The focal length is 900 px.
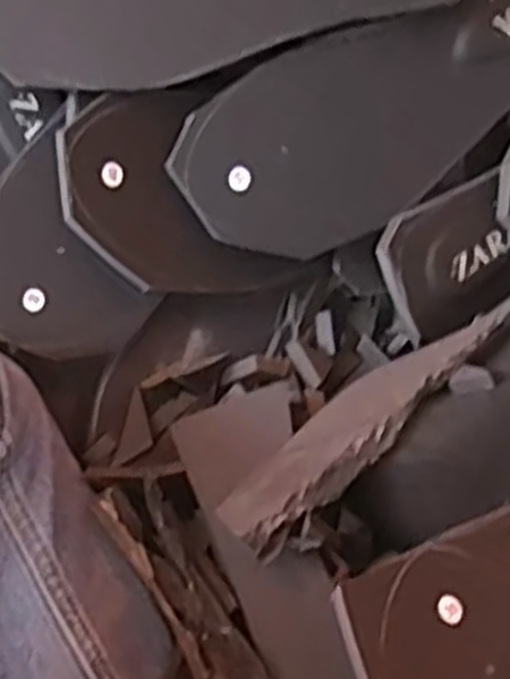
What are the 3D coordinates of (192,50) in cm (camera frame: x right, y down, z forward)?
(-3.1, -14.1, 43.9)

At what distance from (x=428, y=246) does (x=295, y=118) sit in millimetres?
97

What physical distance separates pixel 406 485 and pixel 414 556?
0.06 metres

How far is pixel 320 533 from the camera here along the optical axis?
0.43 metres

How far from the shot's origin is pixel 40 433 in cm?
41.5

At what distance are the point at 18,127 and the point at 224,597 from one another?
260 mm

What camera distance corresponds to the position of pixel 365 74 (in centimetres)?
45.4

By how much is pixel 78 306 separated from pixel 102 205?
54mm

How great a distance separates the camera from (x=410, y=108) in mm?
466

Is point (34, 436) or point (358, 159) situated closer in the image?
point (34, 436)

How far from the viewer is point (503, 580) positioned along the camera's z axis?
0.40m

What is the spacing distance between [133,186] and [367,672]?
0.812ft

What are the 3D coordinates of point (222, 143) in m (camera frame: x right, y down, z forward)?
(-0.016, -0.098, 0.448)

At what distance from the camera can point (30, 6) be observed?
0.42 m

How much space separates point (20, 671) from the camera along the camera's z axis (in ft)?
1.23

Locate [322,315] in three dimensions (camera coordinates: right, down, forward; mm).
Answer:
(37, -13, 503)

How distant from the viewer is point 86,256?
18.01 inches

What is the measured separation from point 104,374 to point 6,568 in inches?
4.73

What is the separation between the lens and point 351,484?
45.4 cm

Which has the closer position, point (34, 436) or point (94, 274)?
point (34, 436)
